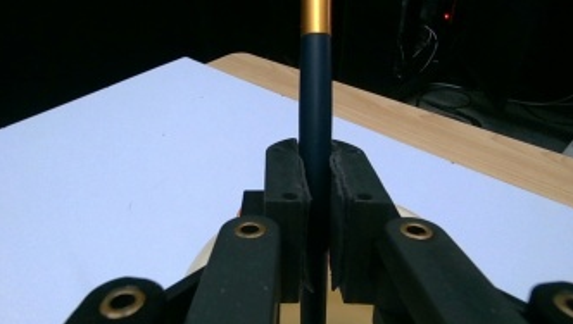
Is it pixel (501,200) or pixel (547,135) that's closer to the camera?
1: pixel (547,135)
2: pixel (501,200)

2

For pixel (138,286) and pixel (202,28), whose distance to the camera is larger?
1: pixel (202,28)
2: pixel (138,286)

1

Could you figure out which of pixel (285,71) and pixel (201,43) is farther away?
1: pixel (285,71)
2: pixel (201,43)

2

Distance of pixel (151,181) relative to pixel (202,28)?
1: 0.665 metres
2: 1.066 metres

2

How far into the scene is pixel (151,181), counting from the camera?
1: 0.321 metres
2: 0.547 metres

1

